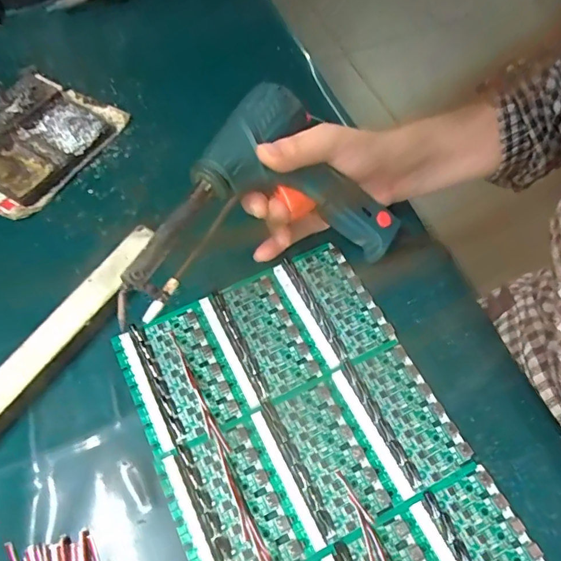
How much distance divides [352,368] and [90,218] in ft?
0.878

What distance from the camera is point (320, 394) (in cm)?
31.7

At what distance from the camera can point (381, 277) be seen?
361 millimetres

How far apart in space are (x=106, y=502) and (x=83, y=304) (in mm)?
146

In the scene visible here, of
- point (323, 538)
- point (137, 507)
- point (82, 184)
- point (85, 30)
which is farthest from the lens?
point (85, 30)

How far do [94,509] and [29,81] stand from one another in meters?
0.404

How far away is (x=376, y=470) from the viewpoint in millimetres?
283

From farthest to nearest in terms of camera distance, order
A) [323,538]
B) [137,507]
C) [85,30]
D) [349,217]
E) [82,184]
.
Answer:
1. [85,30]
2. [82,184]
3. [349,217]
4. [137,507]
5. [323,538]

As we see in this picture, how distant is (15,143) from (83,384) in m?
0.251

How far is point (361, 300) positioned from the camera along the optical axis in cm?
35.5

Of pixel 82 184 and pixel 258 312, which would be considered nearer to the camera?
pixel 258 312

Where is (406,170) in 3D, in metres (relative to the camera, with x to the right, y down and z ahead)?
(0.101, -0.084, 0.372)

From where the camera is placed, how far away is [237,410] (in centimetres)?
31.6

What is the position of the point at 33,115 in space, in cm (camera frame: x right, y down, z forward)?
(-22.5, -14.7, 47.3)

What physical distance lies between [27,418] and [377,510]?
0.808 feet

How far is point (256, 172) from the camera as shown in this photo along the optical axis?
0.323 metres

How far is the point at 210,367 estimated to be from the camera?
0.336 meters

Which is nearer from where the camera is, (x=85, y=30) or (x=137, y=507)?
(x=137, y=507)

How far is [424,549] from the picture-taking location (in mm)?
254

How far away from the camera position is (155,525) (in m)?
0.282

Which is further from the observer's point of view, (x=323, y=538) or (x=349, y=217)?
(x=349, y=217)

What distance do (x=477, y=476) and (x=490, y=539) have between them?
1.50 inches

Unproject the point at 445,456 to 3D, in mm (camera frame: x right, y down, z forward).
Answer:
(110, 116, 282)
